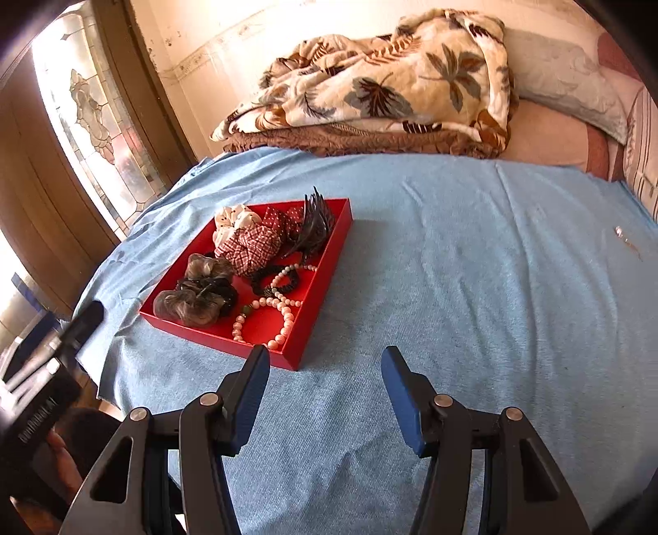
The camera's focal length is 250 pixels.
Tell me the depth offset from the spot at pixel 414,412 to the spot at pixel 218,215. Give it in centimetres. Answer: The spot at pixel 218,215 is 30.9 cm farther back.
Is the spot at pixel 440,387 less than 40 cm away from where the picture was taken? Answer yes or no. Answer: yes
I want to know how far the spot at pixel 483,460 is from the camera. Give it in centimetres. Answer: The camera is 12.3 cm from the spot at pixel 483,460.
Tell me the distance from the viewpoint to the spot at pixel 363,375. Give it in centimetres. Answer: About 19.9 cm.
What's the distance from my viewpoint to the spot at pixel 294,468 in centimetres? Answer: Roughly 15.6 cm.
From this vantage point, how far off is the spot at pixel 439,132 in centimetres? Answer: The depth is 43.5 cm.
